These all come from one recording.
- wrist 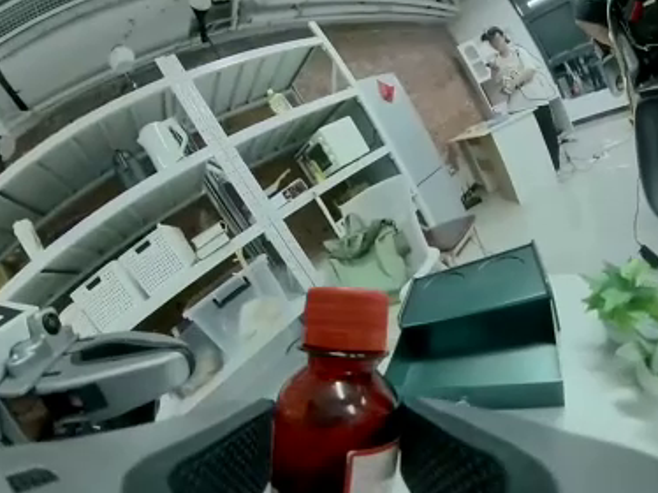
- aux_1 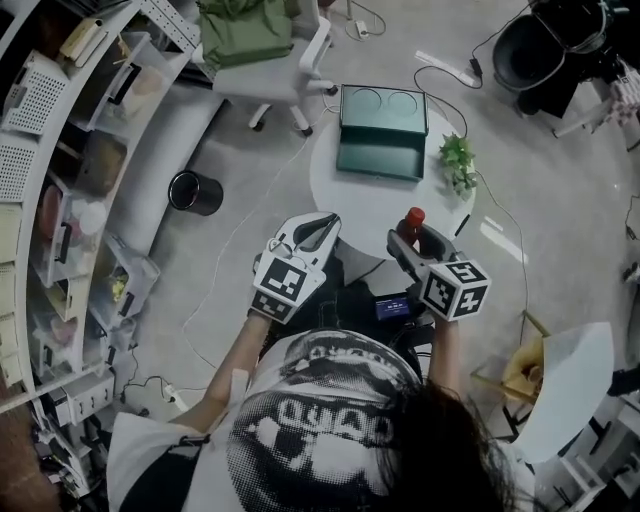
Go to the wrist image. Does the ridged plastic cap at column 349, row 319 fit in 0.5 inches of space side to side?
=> No
